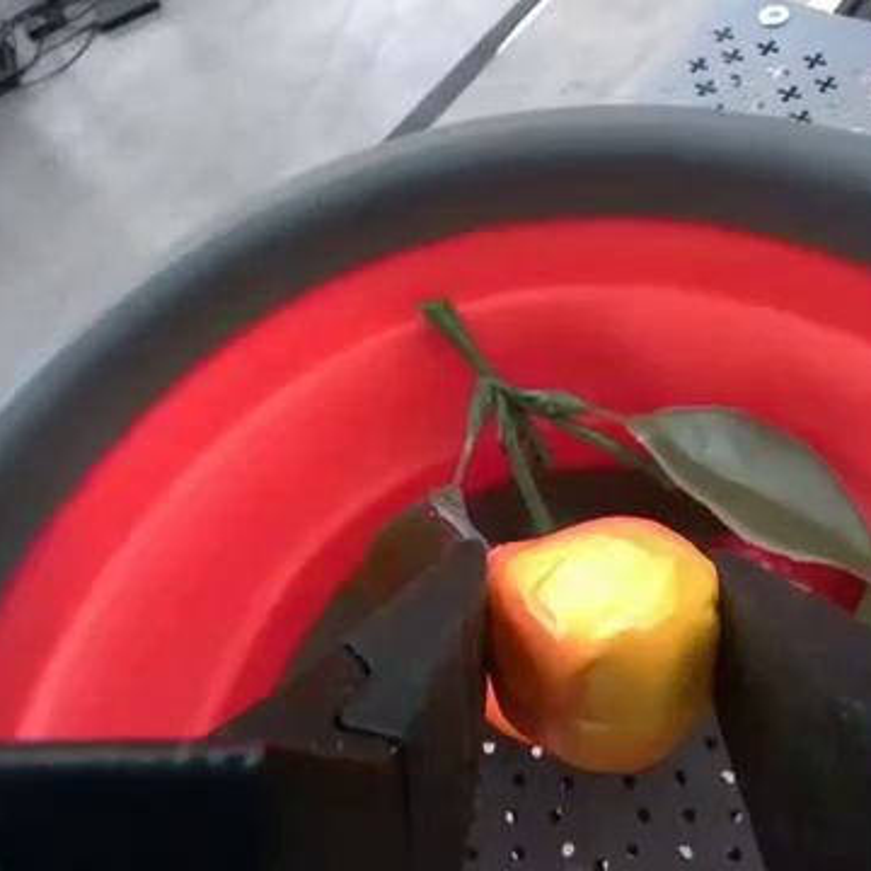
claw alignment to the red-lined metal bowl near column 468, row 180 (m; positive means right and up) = (-0.020, 0.052)
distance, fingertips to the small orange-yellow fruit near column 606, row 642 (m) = 0.023
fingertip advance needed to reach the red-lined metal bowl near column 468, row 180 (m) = 0.040
